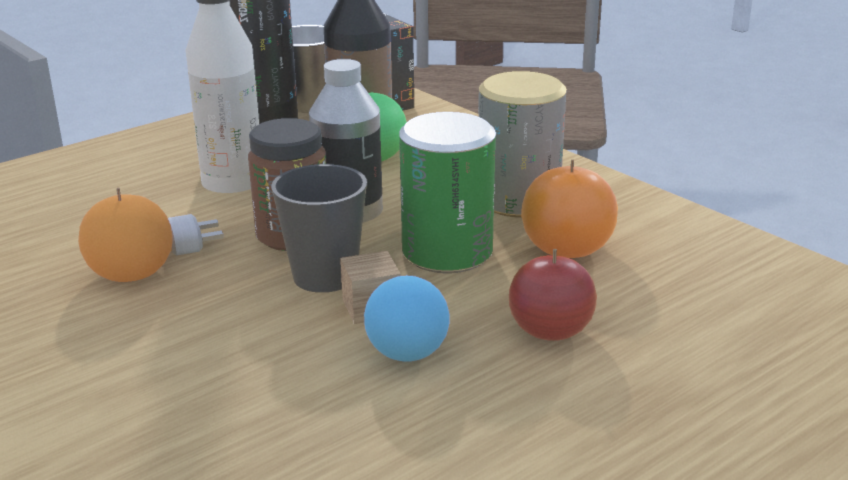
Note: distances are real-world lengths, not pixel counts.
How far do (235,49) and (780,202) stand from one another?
7.304ft

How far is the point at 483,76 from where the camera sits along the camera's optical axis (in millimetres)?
2380

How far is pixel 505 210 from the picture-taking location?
914 millimetres

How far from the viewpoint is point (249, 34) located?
3.325 feet

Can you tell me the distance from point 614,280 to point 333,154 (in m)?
0.253

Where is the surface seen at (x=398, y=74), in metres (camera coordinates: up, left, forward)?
(0.176, 0.027, 1.125)

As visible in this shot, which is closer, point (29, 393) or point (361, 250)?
point (29, 393)

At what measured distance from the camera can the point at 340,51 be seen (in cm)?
101.9

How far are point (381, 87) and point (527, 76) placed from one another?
185mm

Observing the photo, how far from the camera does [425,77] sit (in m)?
2.379

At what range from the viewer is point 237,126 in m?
0.942

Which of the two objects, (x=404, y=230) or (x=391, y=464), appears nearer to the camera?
(x=391, y=464)

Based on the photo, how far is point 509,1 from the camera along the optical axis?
235.4 centimetres

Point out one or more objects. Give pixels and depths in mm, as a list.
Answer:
- cup (320, 223): 773 mm

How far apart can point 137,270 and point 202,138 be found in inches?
7.42

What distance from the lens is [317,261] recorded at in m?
0.793

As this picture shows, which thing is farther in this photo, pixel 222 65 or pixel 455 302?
pixel 222 65

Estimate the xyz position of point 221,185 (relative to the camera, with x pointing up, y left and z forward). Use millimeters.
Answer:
(50, 185, 966)
